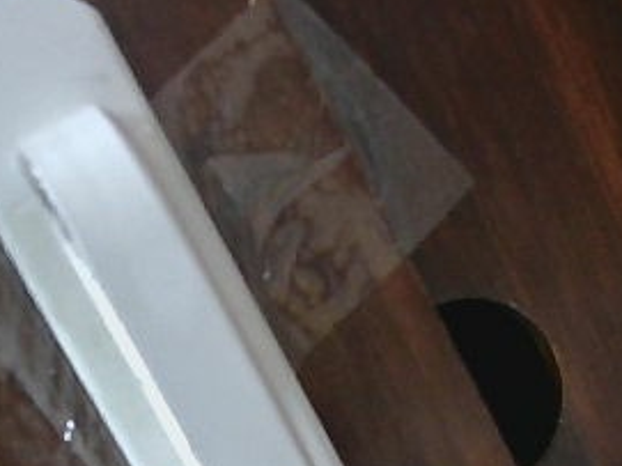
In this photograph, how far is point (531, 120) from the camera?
21.3 centimetres

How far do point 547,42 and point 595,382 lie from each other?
68 mm

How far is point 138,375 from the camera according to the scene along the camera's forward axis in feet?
0.497

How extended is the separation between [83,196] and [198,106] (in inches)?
1.89

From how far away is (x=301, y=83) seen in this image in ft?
0.648

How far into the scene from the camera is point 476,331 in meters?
0.213

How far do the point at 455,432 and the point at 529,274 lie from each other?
35 mm

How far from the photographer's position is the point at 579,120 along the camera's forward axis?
21.5 cm

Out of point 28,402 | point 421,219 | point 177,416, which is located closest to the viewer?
point 177,416

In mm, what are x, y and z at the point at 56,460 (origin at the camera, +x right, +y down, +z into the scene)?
(-45, 40, 186)

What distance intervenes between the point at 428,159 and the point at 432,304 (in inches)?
1.10

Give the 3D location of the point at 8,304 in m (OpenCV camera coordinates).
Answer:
(-0.052, 0.012, 0.181)

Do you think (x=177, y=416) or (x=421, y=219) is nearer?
(x=177, y=416)

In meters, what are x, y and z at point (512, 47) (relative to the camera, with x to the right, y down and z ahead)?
(0.039, -0.036, 0.212)

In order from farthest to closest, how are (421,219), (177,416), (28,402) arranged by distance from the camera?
(421,219) → (28,402) → (177,416)

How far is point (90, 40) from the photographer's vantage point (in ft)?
0.512

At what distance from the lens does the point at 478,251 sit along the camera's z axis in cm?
21.1

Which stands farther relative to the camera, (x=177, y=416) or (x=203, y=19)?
(x=203, y=19)

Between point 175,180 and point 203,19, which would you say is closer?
point 175,180

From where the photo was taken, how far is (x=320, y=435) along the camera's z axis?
0.158m

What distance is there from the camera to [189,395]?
0.149m
